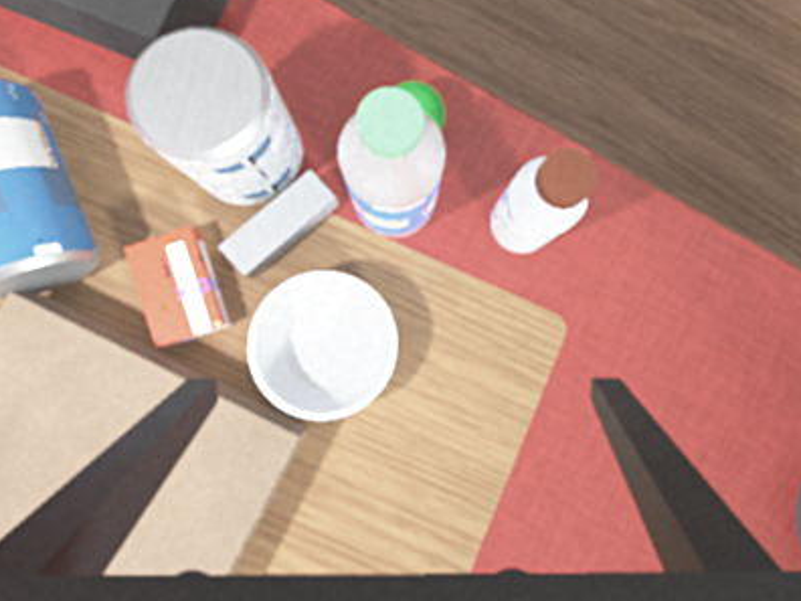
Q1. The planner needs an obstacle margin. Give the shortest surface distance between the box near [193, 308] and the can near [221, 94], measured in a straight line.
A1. About 2.5 cm

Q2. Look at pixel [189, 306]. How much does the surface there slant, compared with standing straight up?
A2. About 90°

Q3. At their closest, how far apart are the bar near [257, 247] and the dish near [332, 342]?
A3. About 2.3 cm

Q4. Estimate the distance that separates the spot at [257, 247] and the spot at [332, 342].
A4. About 8.0 cm

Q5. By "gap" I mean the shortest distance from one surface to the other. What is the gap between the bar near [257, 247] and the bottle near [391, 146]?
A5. About 1.1 cm

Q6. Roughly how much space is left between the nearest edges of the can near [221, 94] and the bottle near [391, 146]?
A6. About 4.0 cm

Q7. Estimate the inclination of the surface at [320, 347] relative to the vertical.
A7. About 90°

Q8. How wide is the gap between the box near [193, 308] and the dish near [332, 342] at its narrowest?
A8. About 2.1 cm

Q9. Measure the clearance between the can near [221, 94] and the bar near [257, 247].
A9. About 0.6 cm

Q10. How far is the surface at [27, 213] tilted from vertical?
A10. About 57°

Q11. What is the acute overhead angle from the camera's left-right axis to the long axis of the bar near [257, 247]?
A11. About 42°

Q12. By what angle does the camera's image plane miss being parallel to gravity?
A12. About 86°

